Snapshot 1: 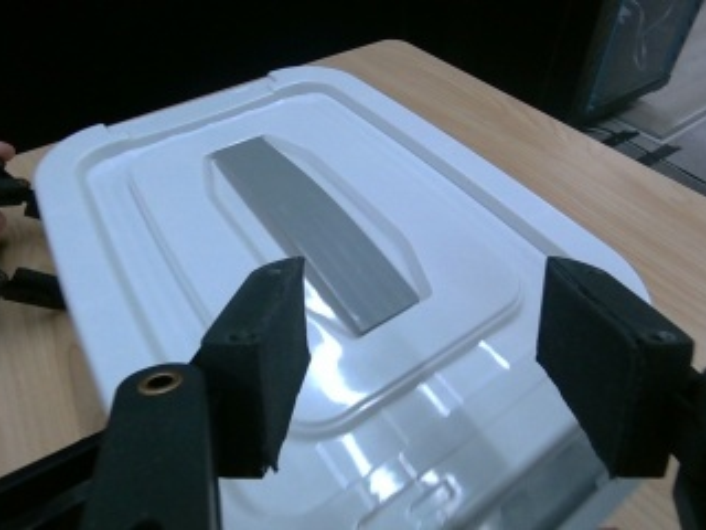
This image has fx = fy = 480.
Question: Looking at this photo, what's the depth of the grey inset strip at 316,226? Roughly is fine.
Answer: 0.20 metres

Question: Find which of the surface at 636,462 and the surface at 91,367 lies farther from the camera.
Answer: the surface at 91,367

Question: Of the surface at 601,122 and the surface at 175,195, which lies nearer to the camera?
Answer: the surface at 175,195

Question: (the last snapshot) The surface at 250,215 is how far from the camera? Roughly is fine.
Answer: 0.21 metres

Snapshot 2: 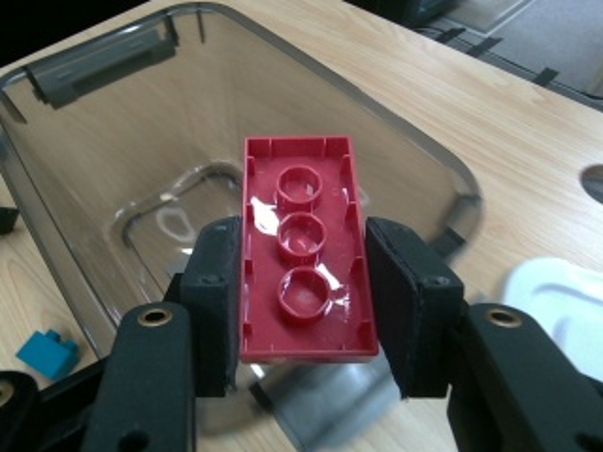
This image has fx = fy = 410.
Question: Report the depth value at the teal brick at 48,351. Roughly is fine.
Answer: 0.24 metres

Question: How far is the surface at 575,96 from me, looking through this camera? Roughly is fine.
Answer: 1.40 metres

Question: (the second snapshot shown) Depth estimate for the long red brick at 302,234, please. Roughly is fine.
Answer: 0.12 metres

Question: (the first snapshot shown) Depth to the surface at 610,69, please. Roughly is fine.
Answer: 1.37 metres

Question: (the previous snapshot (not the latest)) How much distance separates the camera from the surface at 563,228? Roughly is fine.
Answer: 0.19 metres

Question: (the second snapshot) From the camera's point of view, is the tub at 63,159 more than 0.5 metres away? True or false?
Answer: false

